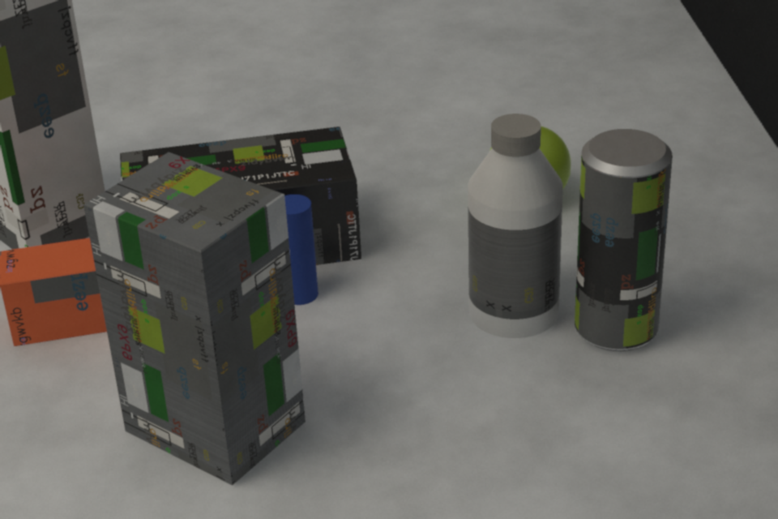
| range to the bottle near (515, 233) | 88cm. |
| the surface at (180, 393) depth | 81cm. |
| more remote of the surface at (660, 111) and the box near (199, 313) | The surface at (660, 111). |
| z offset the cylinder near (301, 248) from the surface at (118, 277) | 15cm. |
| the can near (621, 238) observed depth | 86cm. |
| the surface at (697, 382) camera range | 88cm. |
